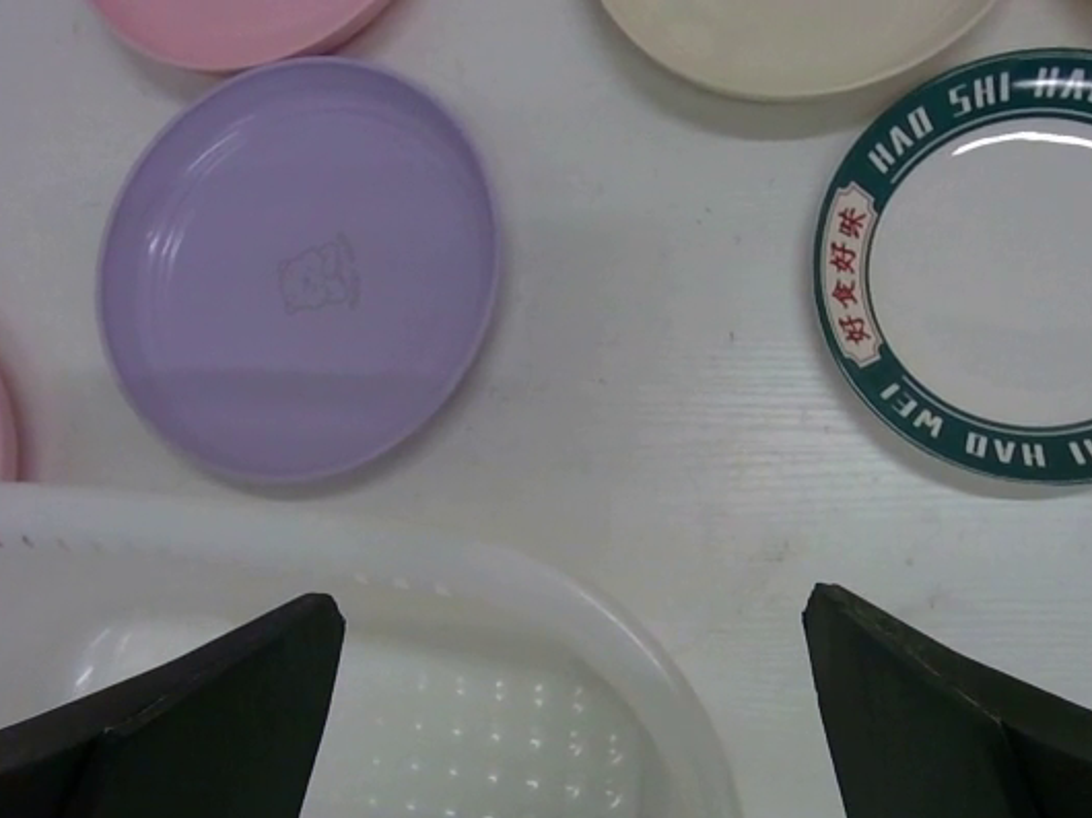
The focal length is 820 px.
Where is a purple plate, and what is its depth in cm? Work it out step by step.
Position in the image: (299, 252)
Opposite edges: (181, 448), (418, 92)
Apparent size = sqrt((418 - 181)**2 + (448 - 92)**2) = 428 px
True size ~ 20.0 cm
Distance = focal length * true size / apparent size = 820 * 20.0 / 428 = 38.3 cm
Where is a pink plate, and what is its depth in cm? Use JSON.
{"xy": [213, 36], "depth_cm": 40.4}
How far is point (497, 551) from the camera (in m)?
0.212
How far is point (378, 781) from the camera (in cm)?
34.7
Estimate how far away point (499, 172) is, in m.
0.381
